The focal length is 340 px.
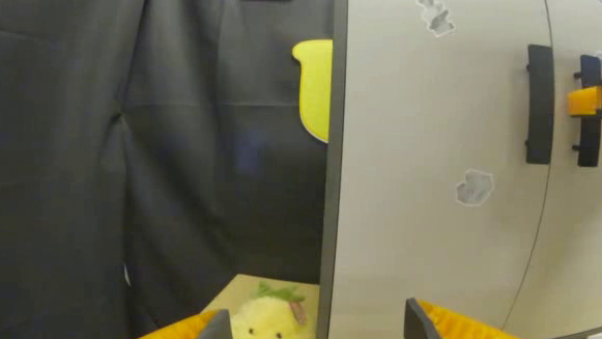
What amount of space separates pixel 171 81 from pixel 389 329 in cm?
84.3

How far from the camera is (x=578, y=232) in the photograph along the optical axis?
1.057 ft

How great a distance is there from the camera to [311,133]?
87.8 centimetres

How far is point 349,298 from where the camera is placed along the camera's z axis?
40.5 centimetres

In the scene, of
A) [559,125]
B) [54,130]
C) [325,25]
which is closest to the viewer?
[559,125]

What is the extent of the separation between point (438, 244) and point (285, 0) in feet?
2.74

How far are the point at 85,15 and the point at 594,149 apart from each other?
1.03 metres

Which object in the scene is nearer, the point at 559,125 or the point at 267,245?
the point at 559,125

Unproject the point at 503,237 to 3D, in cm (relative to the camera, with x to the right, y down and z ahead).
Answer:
(24.9, 10.2, 35.1)

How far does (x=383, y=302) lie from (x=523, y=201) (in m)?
0.23

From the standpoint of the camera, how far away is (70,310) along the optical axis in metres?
0.60

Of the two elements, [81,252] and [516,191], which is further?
[81,252]

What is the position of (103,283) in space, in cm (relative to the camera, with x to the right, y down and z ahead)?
(-52.9, 35.5, 72.6)

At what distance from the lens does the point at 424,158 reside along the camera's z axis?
0.35m

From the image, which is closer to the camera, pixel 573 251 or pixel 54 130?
pixel 573 251

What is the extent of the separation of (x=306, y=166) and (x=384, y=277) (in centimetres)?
54.2

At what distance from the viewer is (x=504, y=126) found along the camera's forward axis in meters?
0.33

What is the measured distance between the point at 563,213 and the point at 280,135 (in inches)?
27.86

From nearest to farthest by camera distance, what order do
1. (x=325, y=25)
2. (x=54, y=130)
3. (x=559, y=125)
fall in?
(x=559, y=125) → (x=54, y=130) → (x=325, y=25)

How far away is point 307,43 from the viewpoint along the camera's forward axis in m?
0.85

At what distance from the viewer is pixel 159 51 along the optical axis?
0.83 meters

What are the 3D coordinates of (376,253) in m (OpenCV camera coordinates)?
(0.091, 0.118, 0.387)

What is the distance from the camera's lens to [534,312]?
1.159 ft
